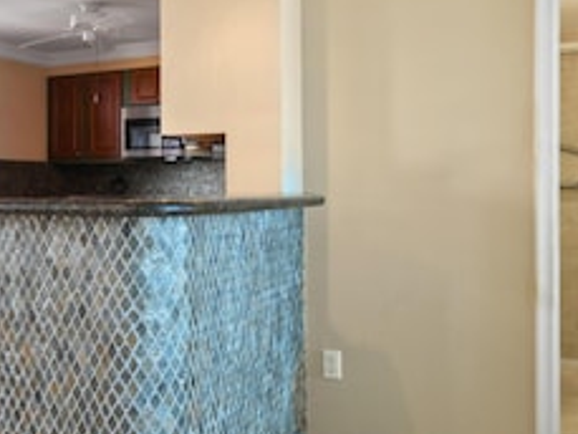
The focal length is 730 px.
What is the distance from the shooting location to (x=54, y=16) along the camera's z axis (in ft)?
15.1

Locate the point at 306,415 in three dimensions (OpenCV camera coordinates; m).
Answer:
(0.05, 0.83, 3.22)

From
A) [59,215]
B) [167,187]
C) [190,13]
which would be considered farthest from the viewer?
[167,187]

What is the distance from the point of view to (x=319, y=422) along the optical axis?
10.6 ft

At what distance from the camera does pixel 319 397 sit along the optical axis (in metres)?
3.23

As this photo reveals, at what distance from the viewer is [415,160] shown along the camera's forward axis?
312 centimetres

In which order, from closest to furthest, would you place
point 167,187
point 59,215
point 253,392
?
point 59,215, point 253,392, point 167,187

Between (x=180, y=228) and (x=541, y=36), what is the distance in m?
1.63

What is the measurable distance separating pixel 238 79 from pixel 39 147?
324 centimetres

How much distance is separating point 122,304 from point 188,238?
273mm

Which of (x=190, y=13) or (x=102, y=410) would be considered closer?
(x=102, y=410)

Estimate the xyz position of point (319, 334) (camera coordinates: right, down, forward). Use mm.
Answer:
(100, 492, 3228)

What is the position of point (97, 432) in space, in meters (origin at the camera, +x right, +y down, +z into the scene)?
(-0.54, 0.61, 2.01)

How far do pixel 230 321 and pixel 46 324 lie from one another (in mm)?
620

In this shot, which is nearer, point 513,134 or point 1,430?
point 1,430

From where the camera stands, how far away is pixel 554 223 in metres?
2.98

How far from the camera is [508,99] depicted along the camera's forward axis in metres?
3.01

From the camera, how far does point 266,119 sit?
3.02 m

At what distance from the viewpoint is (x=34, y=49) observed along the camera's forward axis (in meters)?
5.48

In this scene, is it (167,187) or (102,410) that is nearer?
(102,410)

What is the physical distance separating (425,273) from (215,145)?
99cm

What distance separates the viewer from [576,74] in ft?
17.3

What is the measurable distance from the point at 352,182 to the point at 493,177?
1.69 feet
